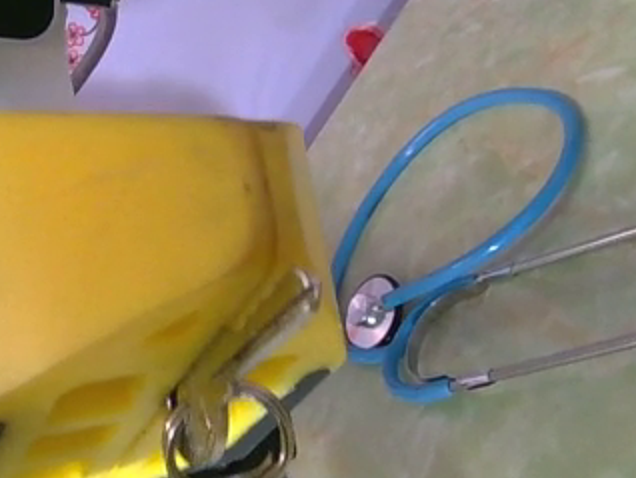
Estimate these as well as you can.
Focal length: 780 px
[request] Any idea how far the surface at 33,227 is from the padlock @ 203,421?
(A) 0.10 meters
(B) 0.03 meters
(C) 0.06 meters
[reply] B
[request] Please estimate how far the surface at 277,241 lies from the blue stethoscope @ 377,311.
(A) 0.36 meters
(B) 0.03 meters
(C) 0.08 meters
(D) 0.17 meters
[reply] A
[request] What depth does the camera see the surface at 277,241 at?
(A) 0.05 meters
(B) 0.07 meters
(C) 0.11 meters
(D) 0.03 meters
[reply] B
